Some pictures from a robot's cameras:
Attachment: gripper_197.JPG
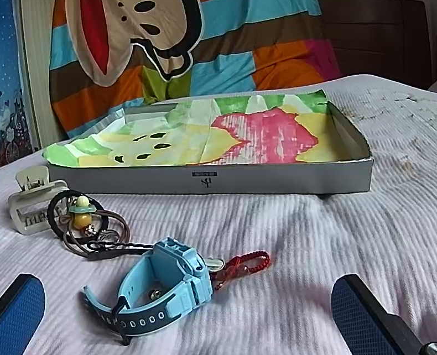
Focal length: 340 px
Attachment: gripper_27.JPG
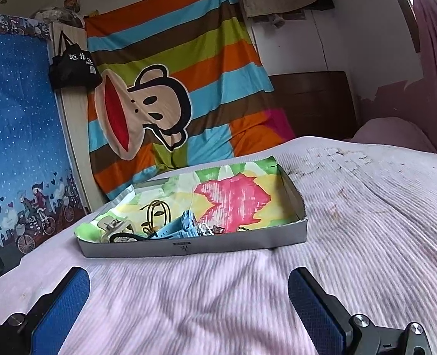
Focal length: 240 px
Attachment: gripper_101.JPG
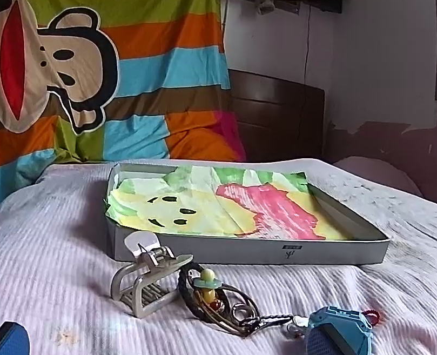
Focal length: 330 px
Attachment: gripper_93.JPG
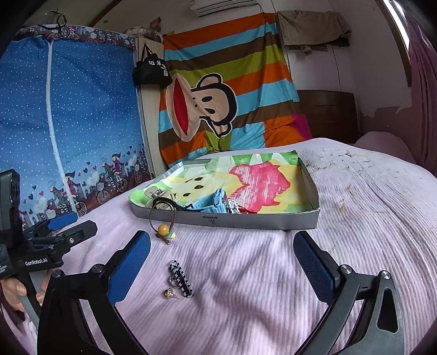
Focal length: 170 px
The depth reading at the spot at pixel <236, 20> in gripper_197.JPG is 1477 mm.
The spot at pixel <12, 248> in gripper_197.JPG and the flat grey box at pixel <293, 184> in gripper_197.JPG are 260 mm apart.
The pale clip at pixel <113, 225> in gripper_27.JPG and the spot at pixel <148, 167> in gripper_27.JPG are 1100 mm apart.
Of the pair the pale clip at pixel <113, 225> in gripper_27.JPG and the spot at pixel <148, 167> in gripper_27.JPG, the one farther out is the spot at pixel <148, 167> in gripper_27.JPG.
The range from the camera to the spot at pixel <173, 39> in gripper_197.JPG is 1518 mm.
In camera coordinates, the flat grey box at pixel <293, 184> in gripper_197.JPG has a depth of 313 mm.
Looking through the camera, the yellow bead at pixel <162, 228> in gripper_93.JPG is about 246 mm away.
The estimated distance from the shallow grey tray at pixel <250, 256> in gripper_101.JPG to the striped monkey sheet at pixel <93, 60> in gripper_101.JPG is 1462 mm.
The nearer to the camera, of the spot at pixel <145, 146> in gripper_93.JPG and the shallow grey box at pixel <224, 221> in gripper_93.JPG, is the shallow grey box at pixel <224, 221> in gripper_93.JPG.
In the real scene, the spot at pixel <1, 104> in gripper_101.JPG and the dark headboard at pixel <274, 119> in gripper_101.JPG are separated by 1423 mm, point to point.
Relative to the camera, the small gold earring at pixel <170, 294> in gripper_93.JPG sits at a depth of 161 mm.
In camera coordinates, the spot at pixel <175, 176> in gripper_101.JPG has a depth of 538 mm.
